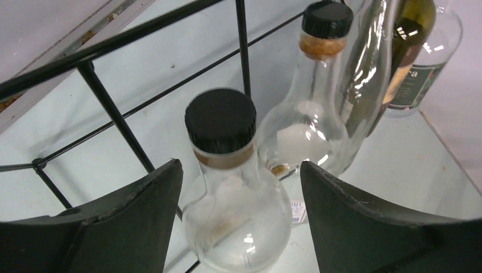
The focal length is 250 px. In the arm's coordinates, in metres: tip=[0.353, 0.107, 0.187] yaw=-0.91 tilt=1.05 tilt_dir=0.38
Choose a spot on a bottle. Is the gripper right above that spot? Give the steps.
Bottle: pixel (236, 215)
Spot straight below the gripper: (238, 166)
Error right in the image ≈ 0.008 m
Error up in the image ≈ -0.035 m
Image right, in the arm's axes = (cos(yaw), sin(yaw)) = (cos(-0.91), sin(-0.91)) = (0.614, -0.790)
Image up, in the arm's axes = (-sin(yaw), cos(yaw)) = (0.790, 0.614)
Move = error right × image right + error up × image up = 0.008 × (0.614, -0.790) + (-0.035) × (0.790, 0.614) = (-0.023, -0.028) m
Goal = tip + move = (0.353, 0.107) + (-0.023, -0.028) = (0.330, 0.079) m
Length of the move = √((-0.023)² + (-0.028)²) = 0.036 m
Lined up (within 0.02 m)? 0.036 ≥ 0.02, so no
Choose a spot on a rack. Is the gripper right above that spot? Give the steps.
Rack: pixel (77, 62)
Spot straight below the gripper: (238, 166)
Error right in the image ≈ -0.081 m
Error up in the image ≈ 0.040 m
Image right, in the arm's axes = (cos(yaw), sin(yaw)) = (cos(-0.91), sin(-0.91)) = (0.614, -0.790)
Image up, in the arm's axes = (-sin(yaw), cos(yaw)) = (0.790, 0.614)
Move = error right × image right + error up × image up = -0.081 × (0.614, -0.790) + 0.040 × (0.790, 0.614) = (-0.018, 0.089) m
Goal = tip + move = (0.353, 0.107) + (-0.018, 0.089) = (0.335, 0.196) m
Length of the move = √((-0.018)² + 0.089²) = 0.091 m
Lined up (within 0.02 m)? 0.091 ≥ 0.02, so no
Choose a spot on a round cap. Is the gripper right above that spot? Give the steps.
Round cap: pixel (220, 118)
Spot straight below the gripper: (238, 166)
Error right in the image ≈ -0.030 m
Error up in the image ≈ 0.018 m
Image right, in the arm's axes = (cos(yaw), sin(yaw)) = (cos(-0.91), sin(-0.91)) = (0.614, -0.790)
Image up, in the arm's axes = (-sin(yaw), cos(yaw)) = (0.790, 0.614)
Move = error right × image right + error up × image up = -0.030 × (0.614, -0.790) + 0.018 × (0.790, 0.614) = (-0.004, 0.035) m
Goal = tip + move = (0.353, 0.107) + (-0.004, 0.035) = (0.349, 0.142) m
Length of the move = √((-0.004)² + 0.035²) = 0.035 m
Lined up (within 0.02 m)? 0.035 ≥ 0.02, so no
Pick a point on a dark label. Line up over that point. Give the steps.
Dark label: pixel (422, 75)
Spot straight below the gripper: (238, 166)
Error right in the image ≈ 0.296 m
Error up in the image ≈ 0.117 m
Image right, in the arm's axes = (cos(yaw), sin(yaw)) = (cos(-0.91), sin(-0.91)) = (0.614, -0.790)
Image up, in the arm's axes = (-sin(yaw), cos(yaw)) = (0.790, 0.614)
Move = error right × image right + error up × image up = 0.296 × (0.614, -0.790) + 0.117 × (0.790, 0.614) = (0.274, -0.162) m
Goal = tip + move = (0.353, 0.107) + (0.274, -0.162) = (0.627, -0.055) m
Length of the move = √(0.274² + (-0.162)²) = 0.318 m
Lined up before the move (within 0.02 m)? 0.318 ≥ 0.02, so no
